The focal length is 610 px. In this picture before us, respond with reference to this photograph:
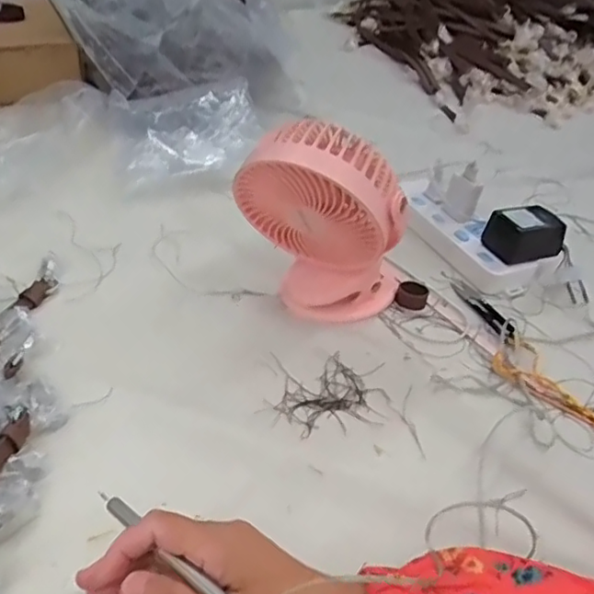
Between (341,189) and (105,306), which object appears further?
(105,306)

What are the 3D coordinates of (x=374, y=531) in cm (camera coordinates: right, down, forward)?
(5.4, 16.3, 42.2)

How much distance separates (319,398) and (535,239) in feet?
0.98

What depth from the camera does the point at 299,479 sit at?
0.45 m

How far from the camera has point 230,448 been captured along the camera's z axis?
18.64 inches

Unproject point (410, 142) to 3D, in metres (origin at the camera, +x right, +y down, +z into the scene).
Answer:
(0.187, -0.253, 0.997)

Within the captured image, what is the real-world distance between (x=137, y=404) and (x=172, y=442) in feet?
0.16

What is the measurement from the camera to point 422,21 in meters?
1.10

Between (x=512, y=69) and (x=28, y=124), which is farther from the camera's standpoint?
(x=512, y=69)

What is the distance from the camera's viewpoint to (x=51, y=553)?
1.294 feet

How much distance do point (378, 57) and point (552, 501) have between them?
2.958 ft

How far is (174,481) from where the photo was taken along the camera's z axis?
0.45 meters

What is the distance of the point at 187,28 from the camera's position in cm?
77.0

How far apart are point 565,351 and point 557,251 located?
0.402 ft

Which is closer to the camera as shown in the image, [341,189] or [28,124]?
[341,189]

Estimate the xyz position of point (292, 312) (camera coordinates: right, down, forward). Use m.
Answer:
(-0.004, 0.014, 0.578)

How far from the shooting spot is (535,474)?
0.47 m

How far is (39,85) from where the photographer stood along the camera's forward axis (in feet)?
2.65

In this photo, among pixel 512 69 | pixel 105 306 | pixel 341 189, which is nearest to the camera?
pixel 341 189

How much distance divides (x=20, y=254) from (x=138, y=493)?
308 mm

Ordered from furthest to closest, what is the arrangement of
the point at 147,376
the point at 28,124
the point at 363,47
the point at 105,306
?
the point at 363,47 → the point at 28,124 → the point at 105,306 → the point at 147,376

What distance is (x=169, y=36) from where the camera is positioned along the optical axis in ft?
2.53

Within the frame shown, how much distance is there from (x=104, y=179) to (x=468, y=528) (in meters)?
0.54
